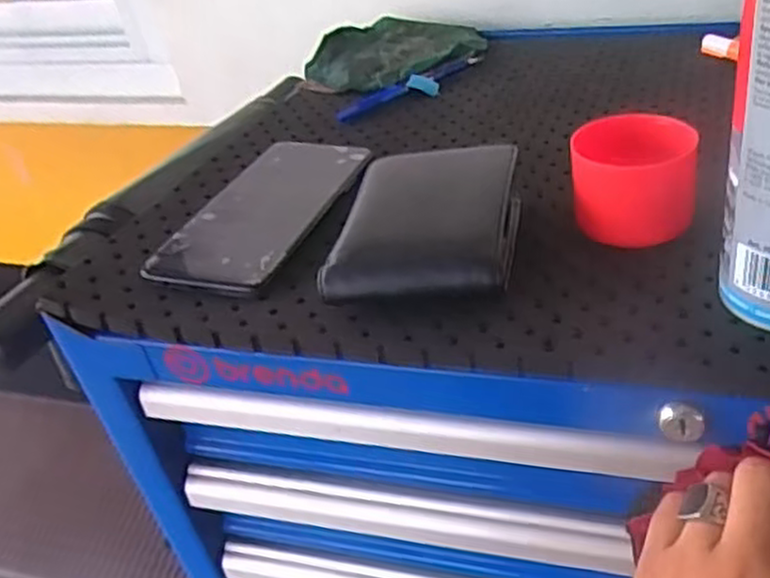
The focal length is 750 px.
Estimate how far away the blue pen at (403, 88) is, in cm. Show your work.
Edges: (340, 110), (479, 62)
True size across the line of sight ≈ 11.9 cm
Apparent size = √((479 − 340)² + (110 − 62)²) = 147 px
Distance = focal length × true size ÷ apparent size = 750 × 11.9 ÷ 147 = 60.7 cm
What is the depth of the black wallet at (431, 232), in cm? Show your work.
Edges: (320, 267), (510, 267)
True size across the line of sight ≈ 9.8 cm
Apparent size = 510 − 320 = 190 px
Distance = focal length × true size ÷ apparent size = 750 × 9.8 ÷ 190 = 38.7 cm
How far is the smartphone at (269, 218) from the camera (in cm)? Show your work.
Edges: (141, 275), (371, 152)
True size across the line of sight ≈ 16.1 cm
Apparent size = √((371 − 141)² + (275 − 152)²) = 261 px
Distance = focal length × true size ÷ apparent size = 750 × 16.1 ÷ 261 = 46.3 cm
